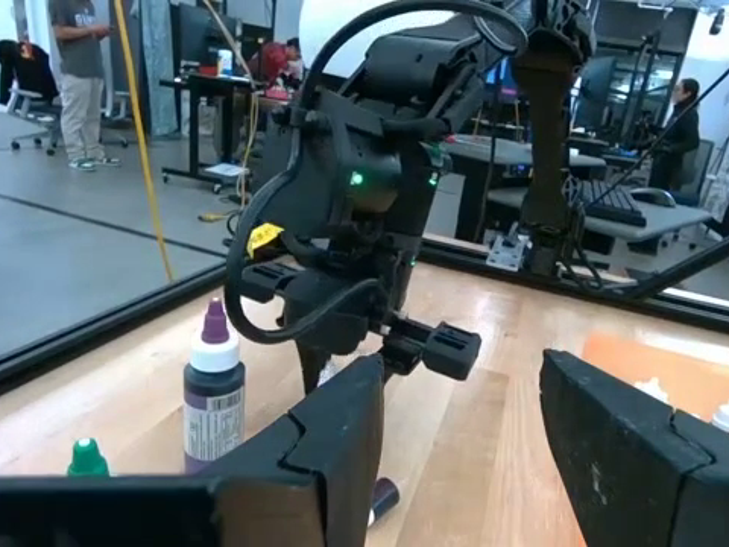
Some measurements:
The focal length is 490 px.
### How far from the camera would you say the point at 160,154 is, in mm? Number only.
5079

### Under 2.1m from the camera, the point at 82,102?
No

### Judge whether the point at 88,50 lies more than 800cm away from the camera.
No

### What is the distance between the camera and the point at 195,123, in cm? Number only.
442.1

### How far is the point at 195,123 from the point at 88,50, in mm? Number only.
1033

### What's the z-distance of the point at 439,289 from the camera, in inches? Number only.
26.8

